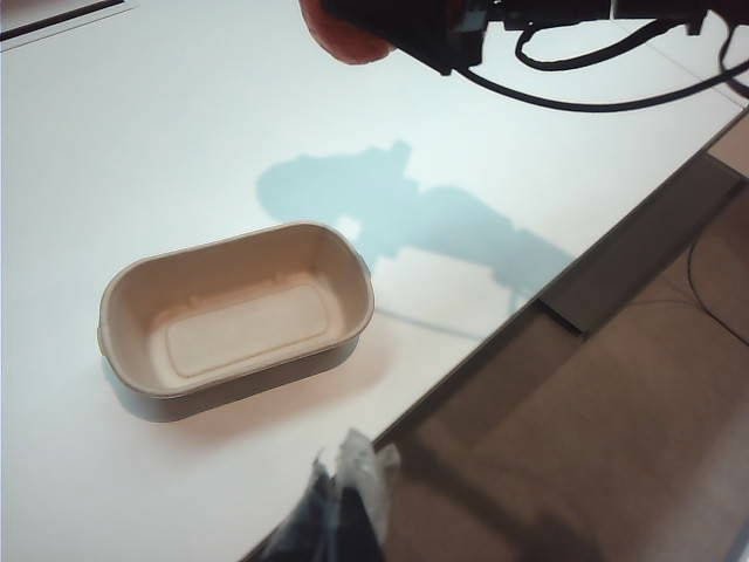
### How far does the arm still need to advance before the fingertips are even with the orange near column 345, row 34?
288 mm along the approach axis.

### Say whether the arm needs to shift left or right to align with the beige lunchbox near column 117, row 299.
For the beige lunchbox near column 117, row 299, it's left.

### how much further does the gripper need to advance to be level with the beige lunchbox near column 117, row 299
The beige lunchbox near column 117, row 299: 262 mm.

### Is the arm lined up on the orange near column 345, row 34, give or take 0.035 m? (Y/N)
N

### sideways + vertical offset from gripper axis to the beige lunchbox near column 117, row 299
Shift 184 mm to the left and 116 mm down.

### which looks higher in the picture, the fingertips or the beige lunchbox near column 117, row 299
In the picture, the beige lunchbox near column 117, row 299 appears higher than the fingertips.

